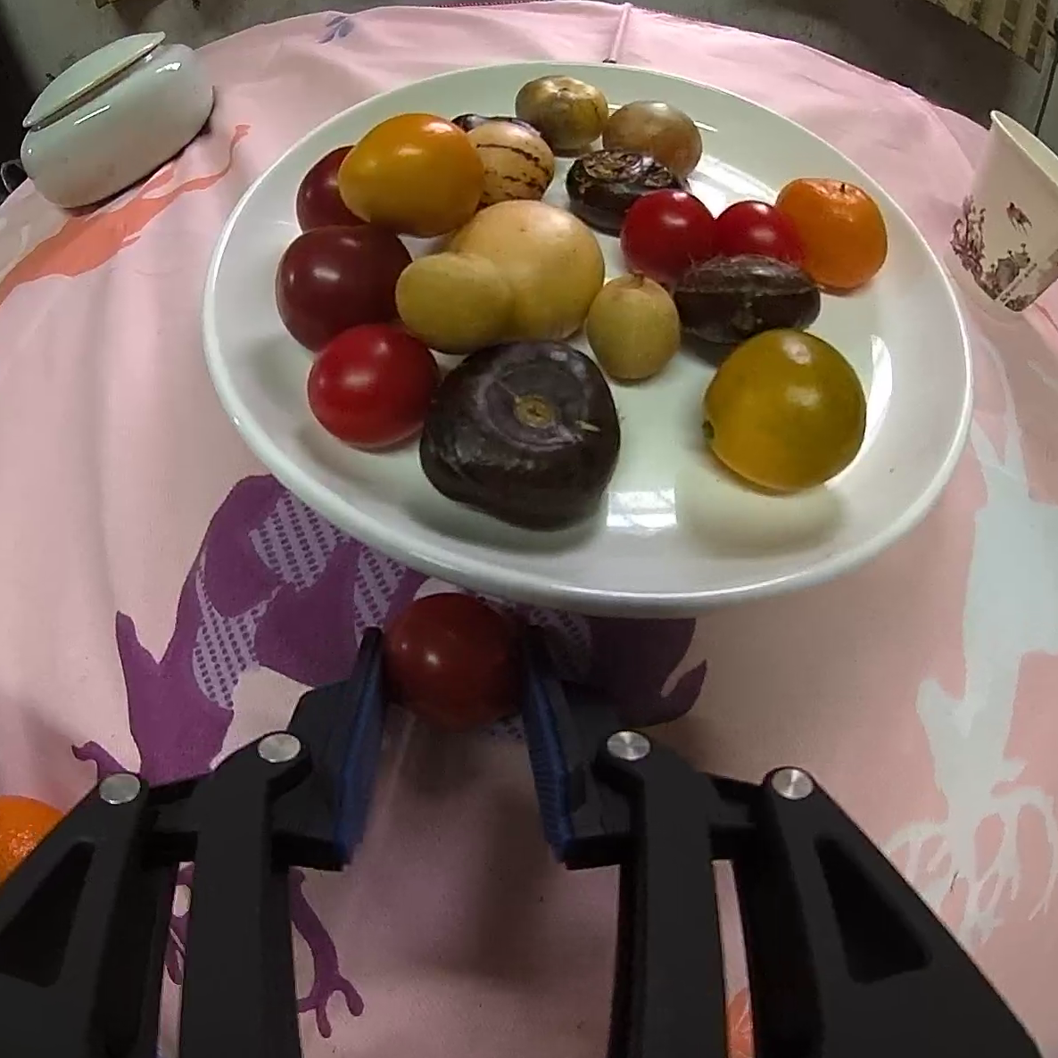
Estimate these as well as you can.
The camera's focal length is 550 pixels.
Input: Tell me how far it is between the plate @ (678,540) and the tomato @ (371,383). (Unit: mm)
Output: Around 81 mm.
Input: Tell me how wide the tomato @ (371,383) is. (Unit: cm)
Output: Around 3.0 cm.
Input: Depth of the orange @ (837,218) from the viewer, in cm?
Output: Around 13.2 cm.
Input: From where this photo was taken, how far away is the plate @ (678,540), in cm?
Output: Around 12.4 cm.
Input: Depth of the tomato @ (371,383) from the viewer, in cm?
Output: Around 12.4 cm.
